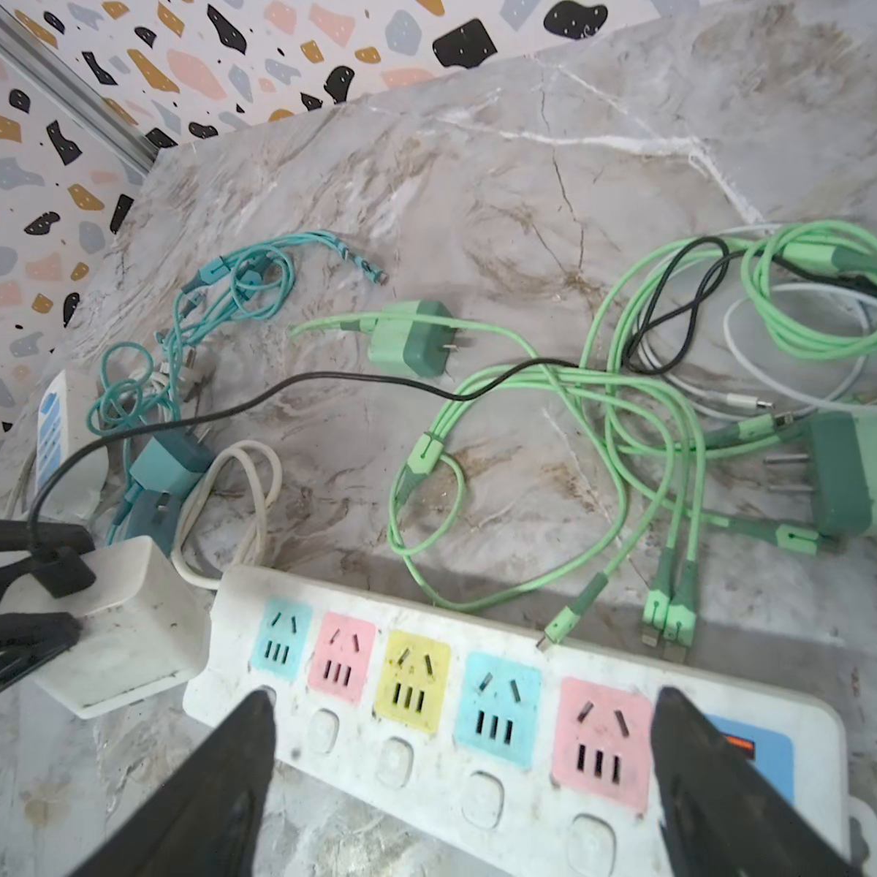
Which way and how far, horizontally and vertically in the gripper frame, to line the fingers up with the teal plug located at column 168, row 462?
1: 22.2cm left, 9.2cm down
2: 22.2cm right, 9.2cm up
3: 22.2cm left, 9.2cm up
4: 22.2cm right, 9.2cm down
1
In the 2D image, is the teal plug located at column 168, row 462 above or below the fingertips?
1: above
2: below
1
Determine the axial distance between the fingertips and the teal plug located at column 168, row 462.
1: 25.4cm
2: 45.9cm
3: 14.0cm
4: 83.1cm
1
